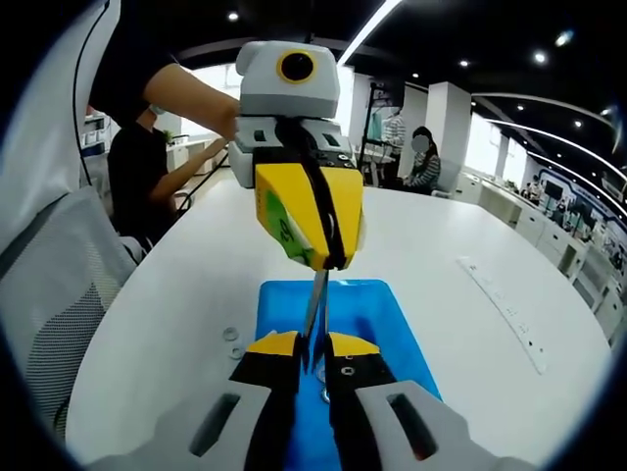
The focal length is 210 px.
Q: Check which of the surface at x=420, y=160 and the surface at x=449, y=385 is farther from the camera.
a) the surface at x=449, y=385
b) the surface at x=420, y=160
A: b)
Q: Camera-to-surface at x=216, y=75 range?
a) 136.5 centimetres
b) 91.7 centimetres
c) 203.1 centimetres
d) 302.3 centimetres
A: d)
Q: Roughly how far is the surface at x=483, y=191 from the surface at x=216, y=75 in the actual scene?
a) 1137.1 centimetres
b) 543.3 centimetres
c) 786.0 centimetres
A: b)
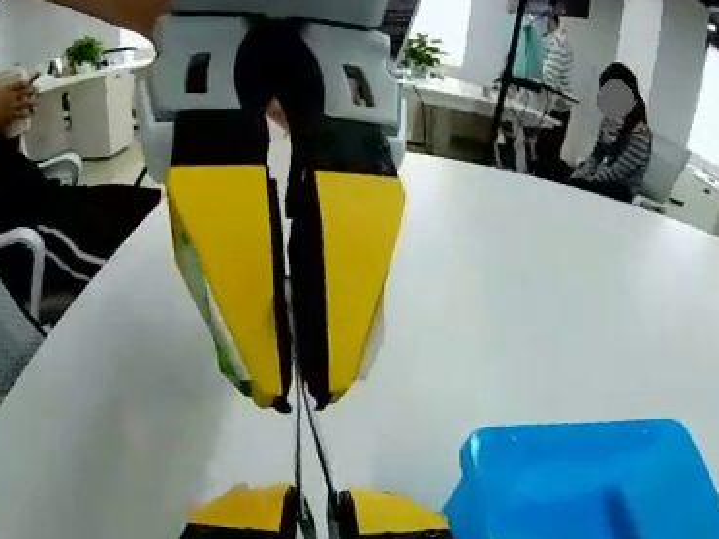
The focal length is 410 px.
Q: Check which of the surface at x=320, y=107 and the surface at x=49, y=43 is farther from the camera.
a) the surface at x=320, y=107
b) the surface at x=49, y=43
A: b)
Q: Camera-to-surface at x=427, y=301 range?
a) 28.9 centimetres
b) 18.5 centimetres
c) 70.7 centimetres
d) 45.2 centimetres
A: a)
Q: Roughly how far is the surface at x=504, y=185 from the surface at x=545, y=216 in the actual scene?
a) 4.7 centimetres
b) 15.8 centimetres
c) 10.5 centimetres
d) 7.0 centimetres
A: c)
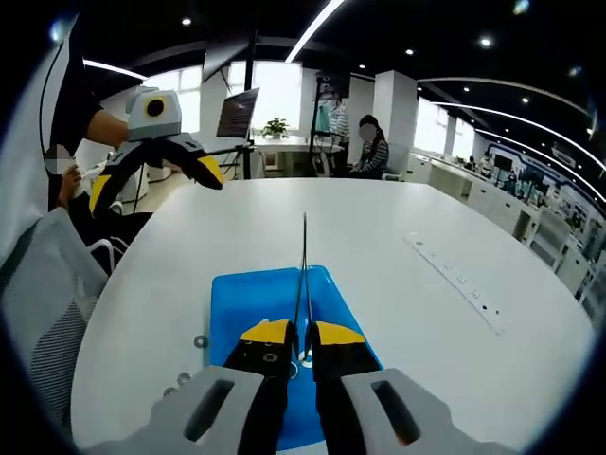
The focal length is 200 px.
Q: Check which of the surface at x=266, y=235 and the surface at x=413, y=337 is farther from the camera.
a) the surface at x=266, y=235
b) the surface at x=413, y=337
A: a)
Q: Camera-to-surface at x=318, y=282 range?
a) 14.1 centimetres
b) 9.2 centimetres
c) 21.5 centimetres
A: c)
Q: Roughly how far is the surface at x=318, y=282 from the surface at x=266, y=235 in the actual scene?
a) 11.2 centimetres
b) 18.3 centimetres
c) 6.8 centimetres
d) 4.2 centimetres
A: b)
